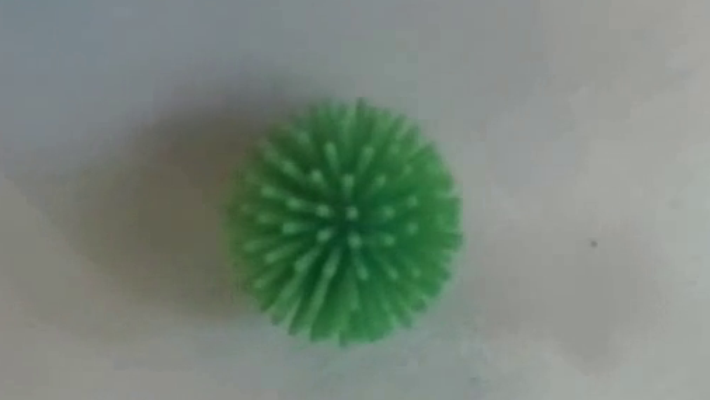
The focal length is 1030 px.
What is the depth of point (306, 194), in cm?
16.2
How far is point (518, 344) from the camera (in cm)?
19.3
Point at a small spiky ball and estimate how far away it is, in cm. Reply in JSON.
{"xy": [345, 207], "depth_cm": 16.0}
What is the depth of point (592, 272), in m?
0.19
